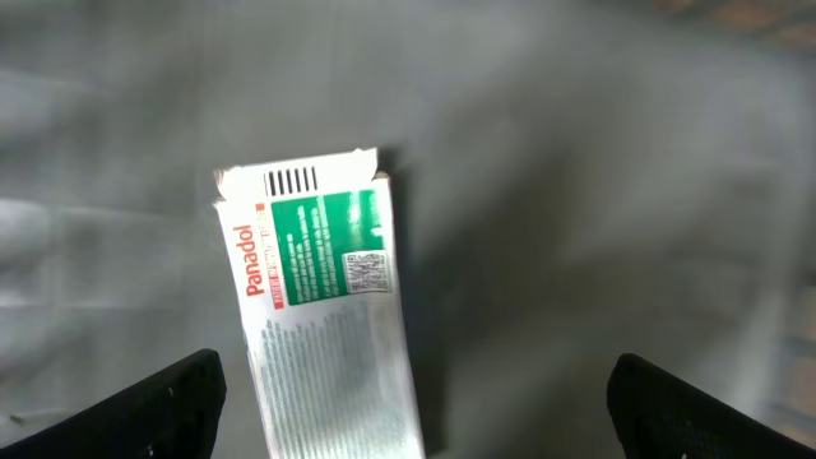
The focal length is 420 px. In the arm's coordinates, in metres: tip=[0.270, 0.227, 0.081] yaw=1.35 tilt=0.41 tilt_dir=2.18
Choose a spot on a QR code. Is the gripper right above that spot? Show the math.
QR code: at (364, 263)
Spot straight below the gripper: (369, 308)
Gap right in the picture ≈ -0.002 m
Gap up in the picture ≈ 0.016 m
Picture right, in the arm's axes = (cos(yaw), sin(yaw)) = (cos(1.35), sin(1.35)) = (0.219, 0.976)
Picture up, in the arm's axes = (-sin(yaw), cos(yaw)) = (-0.976, 0.219)
Move = gap right × picture right + gap up × picture up = -0.002 × (0.219, 0.976) + 0.016 × (-0.976, 0.219) = (-0.016, 0.002) m
Target = tip + move = (0.270, 0.227) + (-0.016, 0.002) = (0.254, 0.229) m
Distance to move = √((-0.016)² + 0.002²) = 0.016 m
Lined up (within 0.02 m)? 0.016 < 0.02, so yes
